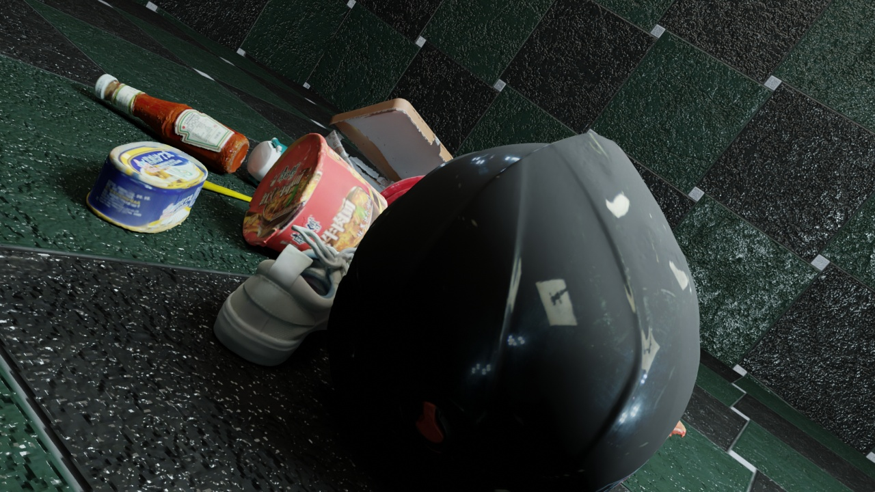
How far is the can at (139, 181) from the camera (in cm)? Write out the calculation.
Endpoints: (102, 166), (190, 210)
True size ≈ 9.2 cm
Size in the image = sqrt((190 - 102)^2 + (210 - 166)^2) = 98 px
Focal length ≈ 630 px
Distance from the camera = focal length * true size / size in the image = 630 * 9.2 / 98 = 59.1 cm
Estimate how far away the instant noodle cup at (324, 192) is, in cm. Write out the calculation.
Endpoints: (325, 138), (244, 239)
True size ≈ 14.3 cm
Size in the image = sqrt((325 - 244)^2 + (239 - 138)^2) = 129 px
Distance from the camera = focal length * true size / size in the image = 630 * 14.3 / 129 = 69.8 cm
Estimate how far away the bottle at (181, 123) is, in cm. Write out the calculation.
Endpoints: (98, 79), (243, 160)
True size ≈ 22.2 cm
Size in the image = sqrt((243 - 98)^2 + (160 - 79)^2) = 166 px
Distance from the camera = focal length * true size / size in the image = 630 * 22.2 / 166 = 84.3 cm
